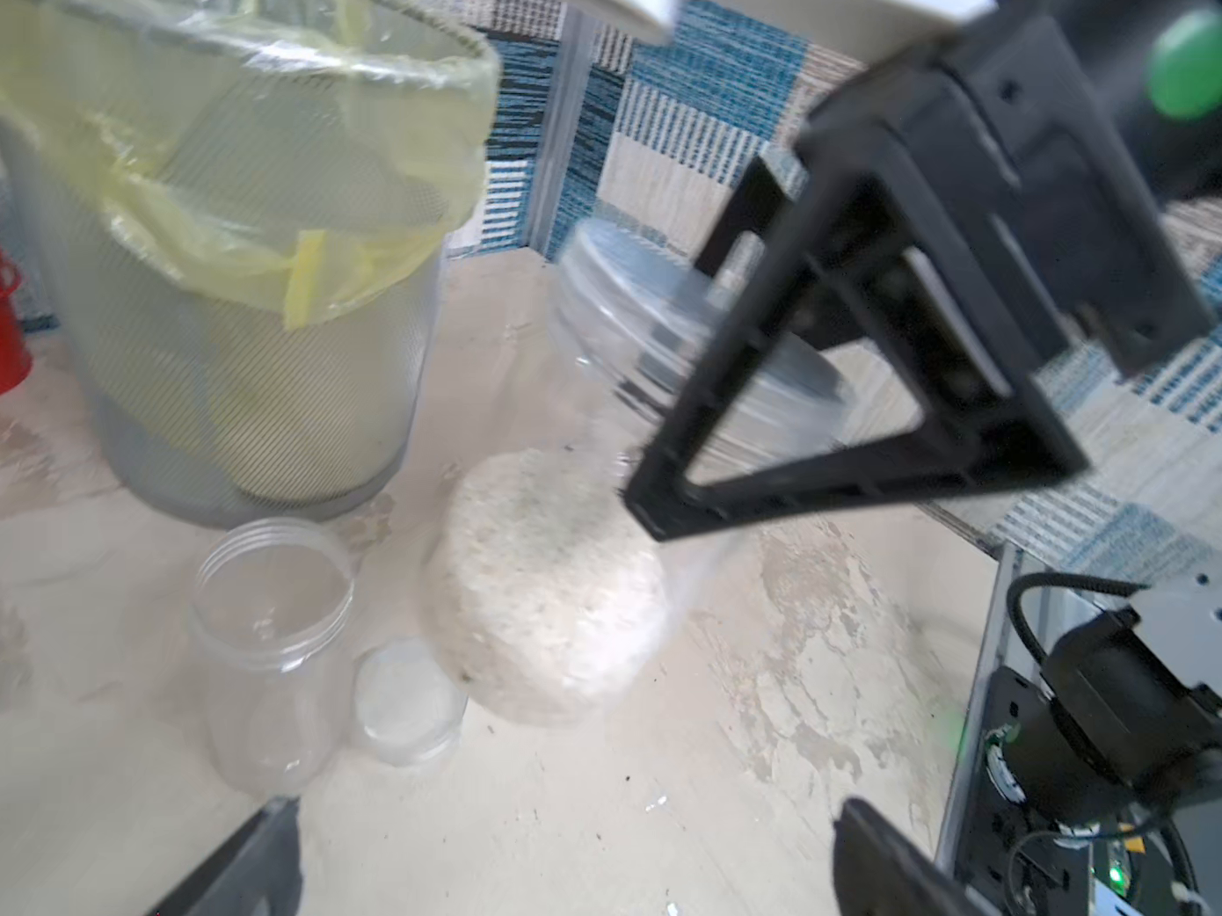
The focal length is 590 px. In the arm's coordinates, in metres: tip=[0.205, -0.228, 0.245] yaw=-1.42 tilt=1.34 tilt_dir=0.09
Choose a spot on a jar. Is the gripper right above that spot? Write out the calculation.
Jar: at (553, 592)
Where the gripper would land: below the image
Offset right in the image: about 0.003 m
Offset up in the image: about 0.059 m
Image right, in the arm's axes = (cos(yaw), sin(yaw)) = (cos(-1.42), sin(-1.42)) = (0.150, -0.989)
Image up, in the arm's axes = (-sin(yaw), cos(yaw)) = (0.989, 0.150)
Move = offset right * image right + offset up * image up = 0.003 * (0.150, -0.989) + 0.059 * (0.989, 0.150) = (0.059, 0.006) m
New position = tip + move = (0.205, -0.228) + (0.059, 0.006) = (0.264, -0.222) m
Length of the move = sqrt(0.059^2 + 0.006^2) = 0.059 m
Lined up (within 0.02 m)? 0.059 >= 0.02, so no
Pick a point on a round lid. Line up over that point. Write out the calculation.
Round lid: at (395, 713)
Where the gripper would land: below the image
Offset right in the image: about -0.041 m
Offset up in the image: about 0.118 m
Image right, in the arm's axes = (cos(yaw), sin(yaw)) = (cos(-1.42), sin(-1.42)) = (0.150, -0.989)
Image up, in the arm's axes = (-sin(yaw), cos(yaw)) = (0.989, 0.150)
Move = offset right * image right + offset up * image up = -0.041 * (0.150, -0.989) + 0.118 * (0.989, 0.150) = (0.111, 0.058) m
New position = tip + move = (0.205, -0.228) + (0.111, 0.058) = (0.316, -0.170) m
Length of the move = sqrt(0.111^2 + 0.058^2) = 0.125 m
Already lined up (within 0.02 m)? 0.125 >= 0.02, so no
